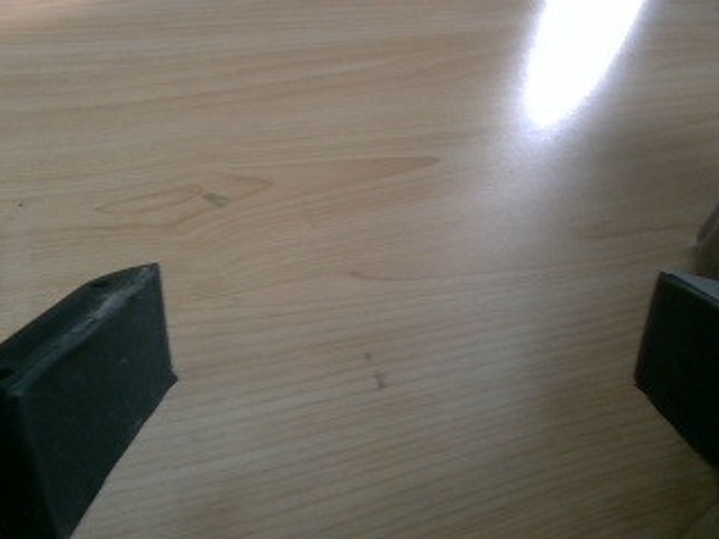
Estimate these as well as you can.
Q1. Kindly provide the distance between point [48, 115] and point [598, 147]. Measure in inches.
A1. 9.6in

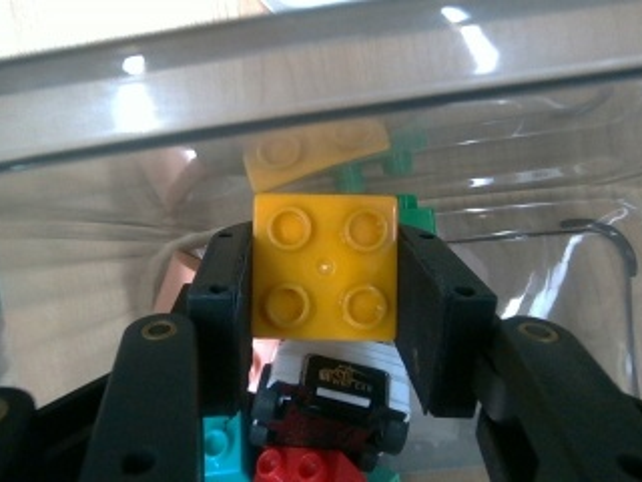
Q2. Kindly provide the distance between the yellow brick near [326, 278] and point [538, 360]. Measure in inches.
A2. 1.9in

